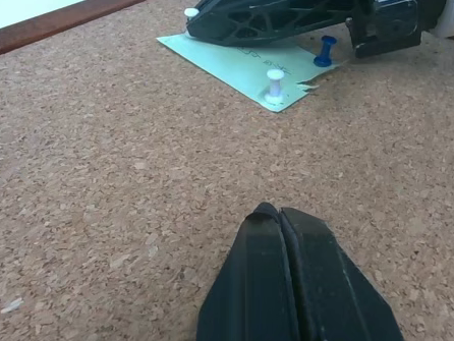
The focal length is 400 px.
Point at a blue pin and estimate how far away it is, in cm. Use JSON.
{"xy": [327, 49], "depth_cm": 17.8}
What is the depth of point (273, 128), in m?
0.147
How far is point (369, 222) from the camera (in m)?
0.118
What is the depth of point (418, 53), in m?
0.200
